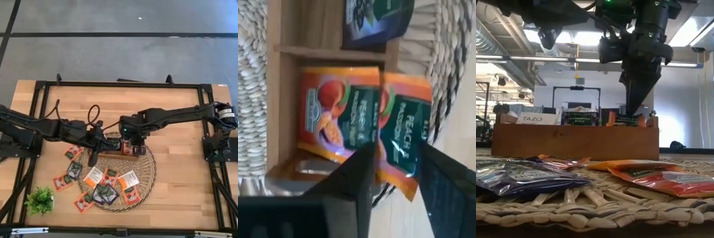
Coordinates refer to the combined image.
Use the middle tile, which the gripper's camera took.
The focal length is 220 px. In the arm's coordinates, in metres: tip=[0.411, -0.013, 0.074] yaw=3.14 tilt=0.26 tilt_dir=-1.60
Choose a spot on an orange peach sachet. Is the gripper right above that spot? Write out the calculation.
Orange peach sachet: pixel (400, 135)
Where the gripper would land: (393, 155)
Gap right in the picture ≈ 0.003 m
Gap up in the picture ≈ 0.010 m
Picture right, in the arm's axes = (cos(yaw), sin(yaw)) = (cos(3.14), sin(3.14)) = (-1.000, 0.002)
Picture up, in the arm's axes = (-sin(yaw), cos(yaw)) = (-0.002, -1.000)
Move = gap right × picture right + gap up × picture up = 0.003 × (-1.000, 0.002) + 0.010 × (-0.002, -1.000) = (-0.003, -0.010) m
Target = tip + move = (0.411, -0.013) + (-0.003, -0.010) = (0.408, -0.023) m
Distance to move = √((-0.003)² + (-0.010)²) = 0.010 m
Lined up (within 0.02 m)? 0.010 < 0.02, so yes
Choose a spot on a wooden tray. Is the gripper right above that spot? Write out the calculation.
Wooden tray: pixel (274, 99)
Where the gripper would land: (393, 155)
Gap right in the picture ≈ -0.073 m
Gap up in the picture ≈ 0.028 m
Picture right, in the arm's axes = (cos(yaw), sin(yaw)) = (cos(3.14), sin(3.14)) = (-1.000, 0.002)
Picture up, in the arm's axes = (-sin(yaw), cos(yaw)) = (-0.002, -1.000)
Move = gap right × picture right + gap up × picture up = -0.073 × (-1.000, 0.002) + 0.028 × (-0.002, -1.000) = (0.073, -0.028) m
Target = tip + move = (0.411, -0.013) + (0.073, -0.028) = (0.484, -0.041) m
Distance to move = √(0.073² + (-0.028)²) = 0.078 m
Lined up (within 0.02 m)? 0.078 ≥ 0.02, so no
